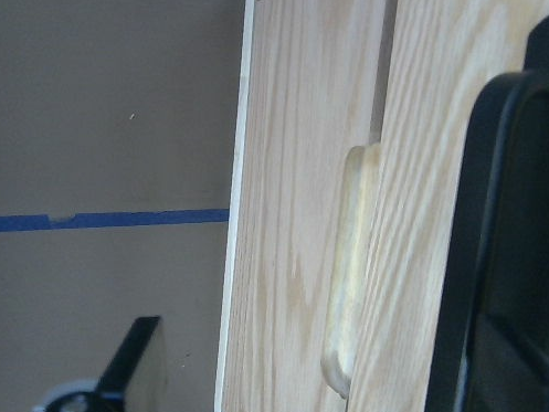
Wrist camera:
For this image, is pixel (x=464, y=73) less than 9.8cm away from the camera?
nope
What's the distance from my viewpoint to pixel (x=386, y=0)? I need it in centimetres.
22.7
Roughly how far is pixel (x=413, y=147) from pixel (x=3, y=126) in the actual scene? I need it in centimetres.
24.4
